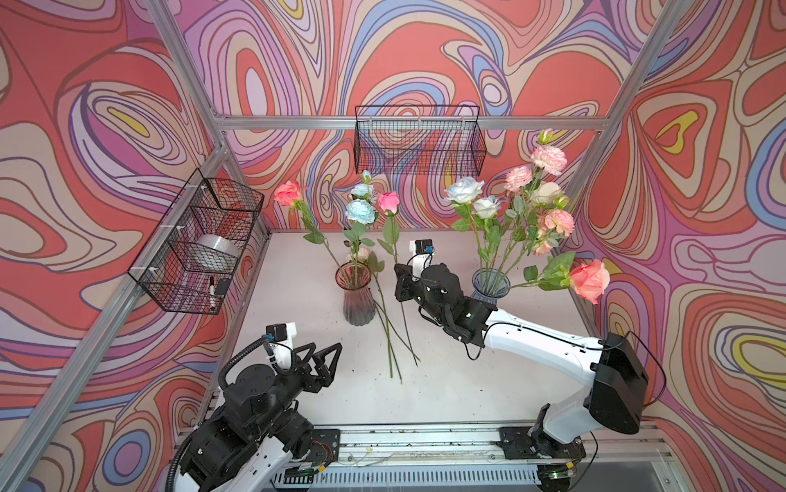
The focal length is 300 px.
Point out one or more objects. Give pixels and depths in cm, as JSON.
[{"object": "blue white rose stem", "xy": [484, 209], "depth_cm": 74.4}, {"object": "pink carnation stem", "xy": [525, 180], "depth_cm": 69.9}, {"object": "red pink rose stem", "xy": [287, 193], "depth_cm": 73.5}]
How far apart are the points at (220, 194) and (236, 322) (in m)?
0.429
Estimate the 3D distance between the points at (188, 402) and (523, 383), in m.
0.909
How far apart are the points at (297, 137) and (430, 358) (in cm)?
81.5
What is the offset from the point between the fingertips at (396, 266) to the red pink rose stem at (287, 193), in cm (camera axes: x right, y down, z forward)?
-26.5, -17.8, -3.2
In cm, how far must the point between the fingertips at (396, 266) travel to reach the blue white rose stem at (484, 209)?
26.2
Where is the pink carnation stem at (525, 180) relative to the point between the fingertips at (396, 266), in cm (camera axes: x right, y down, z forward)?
30.0, -20.2, -6.8
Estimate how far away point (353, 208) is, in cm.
75.3
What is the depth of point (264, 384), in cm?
46.4
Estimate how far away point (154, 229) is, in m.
0.651
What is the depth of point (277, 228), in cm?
126.6
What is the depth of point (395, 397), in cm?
82.4
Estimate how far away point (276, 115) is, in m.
0.914
